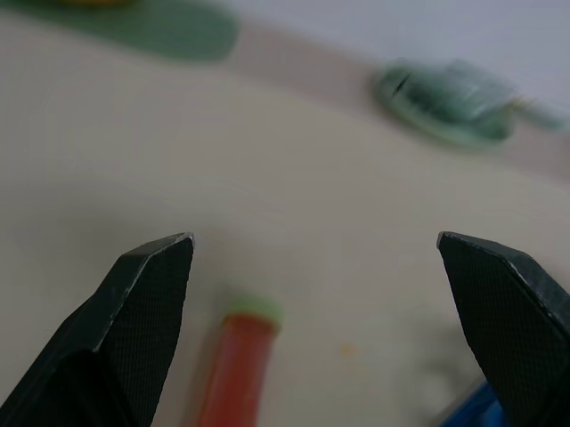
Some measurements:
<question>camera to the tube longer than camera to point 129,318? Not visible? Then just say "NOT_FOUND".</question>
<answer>yes</answer>
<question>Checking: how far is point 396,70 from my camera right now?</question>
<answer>about 477 mm</answer>
